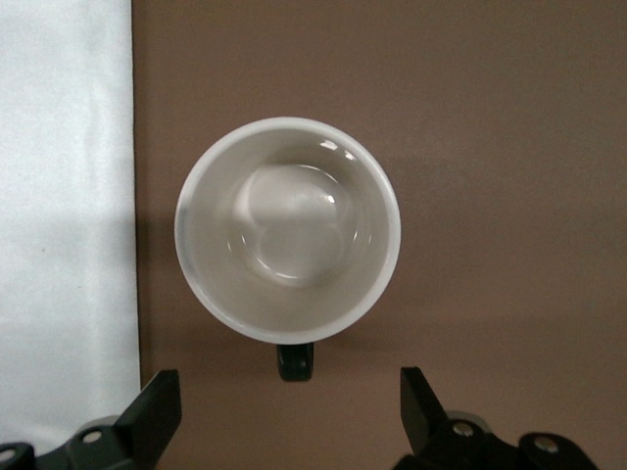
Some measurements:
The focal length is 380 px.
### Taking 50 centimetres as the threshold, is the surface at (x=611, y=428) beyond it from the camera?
no

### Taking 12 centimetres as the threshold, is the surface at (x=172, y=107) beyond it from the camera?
yes

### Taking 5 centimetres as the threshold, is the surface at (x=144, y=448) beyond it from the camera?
yes

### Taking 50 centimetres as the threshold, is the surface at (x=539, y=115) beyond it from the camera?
no

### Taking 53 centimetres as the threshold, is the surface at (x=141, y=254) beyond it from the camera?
no

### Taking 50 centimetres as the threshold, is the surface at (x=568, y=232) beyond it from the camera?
no

